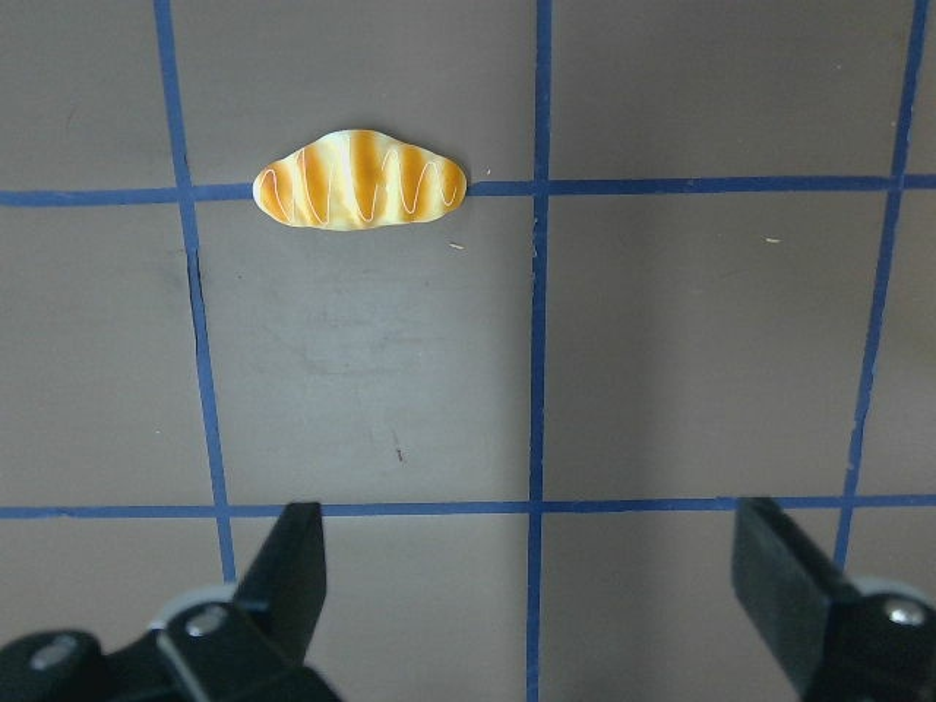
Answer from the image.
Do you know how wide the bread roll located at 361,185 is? approximately 0.061 meters
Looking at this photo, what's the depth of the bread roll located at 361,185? approximately 0.425 meters
